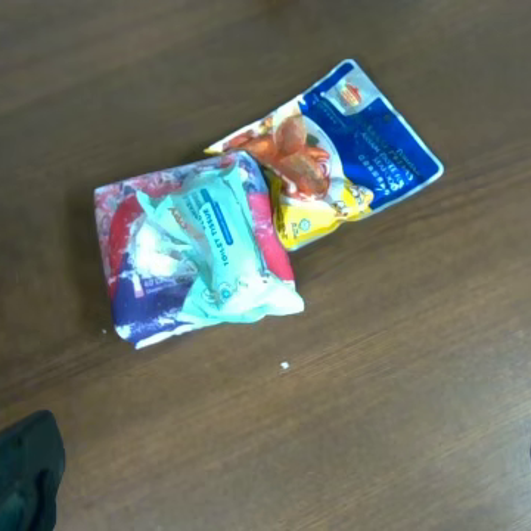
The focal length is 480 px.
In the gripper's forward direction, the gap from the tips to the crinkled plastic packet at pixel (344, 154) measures 34 cm.
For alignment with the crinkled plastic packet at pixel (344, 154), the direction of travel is right.
